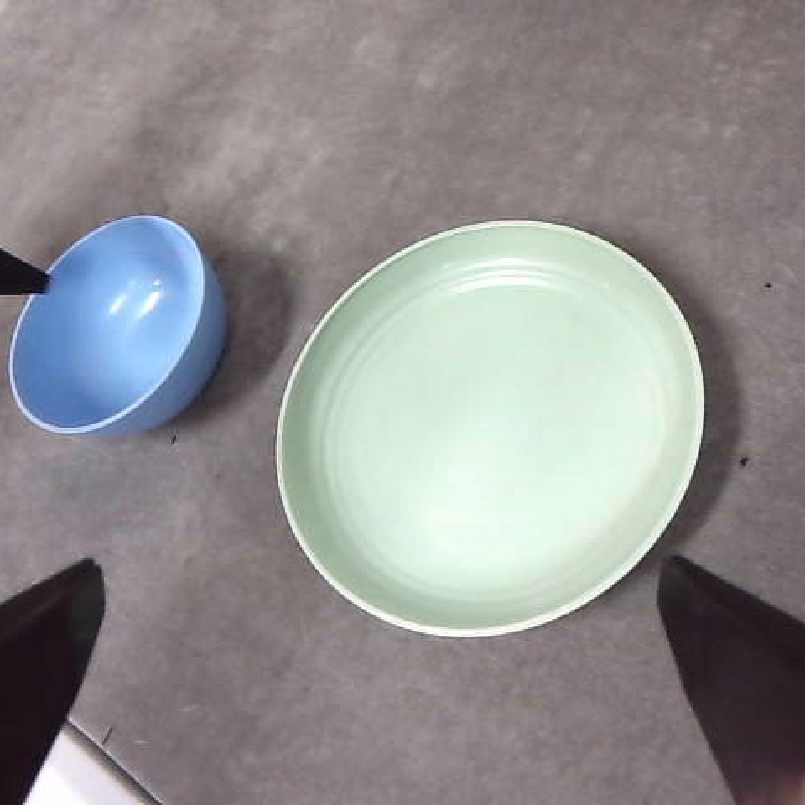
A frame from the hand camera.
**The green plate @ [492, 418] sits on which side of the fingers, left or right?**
Right, judging by the image.

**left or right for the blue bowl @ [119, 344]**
Easy: left.

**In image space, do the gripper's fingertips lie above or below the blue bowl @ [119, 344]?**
In the picture, the gripper's fingertips are below the blue bowl @ [119, 344].

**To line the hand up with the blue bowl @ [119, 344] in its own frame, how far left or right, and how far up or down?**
Move 6.5 inches left and 2.7 inches down.

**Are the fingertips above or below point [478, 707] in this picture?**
In the picture, the fingertips are above point [478, 707].

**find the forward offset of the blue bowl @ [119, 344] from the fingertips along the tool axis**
14.0 inches ahead.

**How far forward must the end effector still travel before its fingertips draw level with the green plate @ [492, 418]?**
9.0 inches from the fingertips.

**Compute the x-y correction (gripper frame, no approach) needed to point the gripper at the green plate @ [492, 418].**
Go 2.1 inches right and 2.6 inches down.

